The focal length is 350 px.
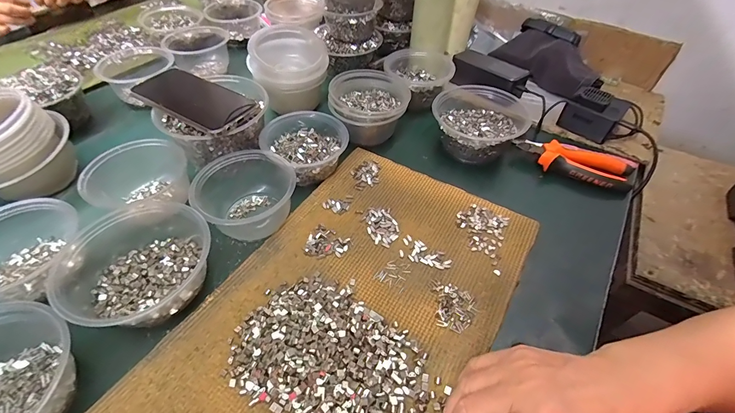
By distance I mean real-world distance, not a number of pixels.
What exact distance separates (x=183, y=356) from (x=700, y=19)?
0.804m

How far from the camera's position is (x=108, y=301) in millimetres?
338

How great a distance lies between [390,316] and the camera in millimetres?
349

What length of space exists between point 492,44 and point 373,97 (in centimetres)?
34.6

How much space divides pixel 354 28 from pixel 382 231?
0.386 meters

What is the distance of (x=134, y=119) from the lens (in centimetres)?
58.0

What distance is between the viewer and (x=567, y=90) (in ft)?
1.980

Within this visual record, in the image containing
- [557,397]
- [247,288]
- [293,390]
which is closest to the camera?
[557,397]

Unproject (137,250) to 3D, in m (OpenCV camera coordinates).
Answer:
(-0.254, 0.048, 0.387)

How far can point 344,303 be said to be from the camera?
13.71 inches

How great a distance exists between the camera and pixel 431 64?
2.033 feet

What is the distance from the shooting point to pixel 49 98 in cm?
49.4

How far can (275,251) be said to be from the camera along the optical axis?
40.0 centimetres

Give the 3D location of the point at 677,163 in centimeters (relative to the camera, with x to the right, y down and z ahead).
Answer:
(47.1, -6.5, 53.2)

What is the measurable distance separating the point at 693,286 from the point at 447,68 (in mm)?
445

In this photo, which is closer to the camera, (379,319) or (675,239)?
(379,319)

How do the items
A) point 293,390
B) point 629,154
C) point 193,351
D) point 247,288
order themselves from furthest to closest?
point 629,154, point 247,288, point 193,351, point 293,390

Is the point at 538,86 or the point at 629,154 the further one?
the point at 538,86

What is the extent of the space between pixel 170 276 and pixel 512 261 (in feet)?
1.201

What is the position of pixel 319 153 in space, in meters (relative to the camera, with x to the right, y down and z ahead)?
(-0.064, -0.070, 0.459)

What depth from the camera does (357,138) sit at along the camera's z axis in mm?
519

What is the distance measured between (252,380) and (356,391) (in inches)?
3.57

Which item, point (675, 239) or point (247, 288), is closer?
point (247, 288)
